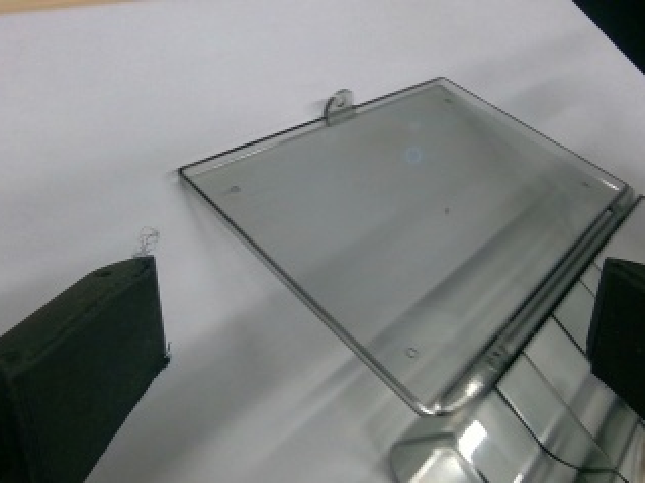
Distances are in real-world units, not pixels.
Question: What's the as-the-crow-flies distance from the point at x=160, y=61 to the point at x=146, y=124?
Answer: 37 millimetres.

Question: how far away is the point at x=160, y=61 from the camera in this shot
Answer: 197 millimetres.

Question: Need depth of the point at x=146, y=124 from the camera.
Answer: 179 millimetres.

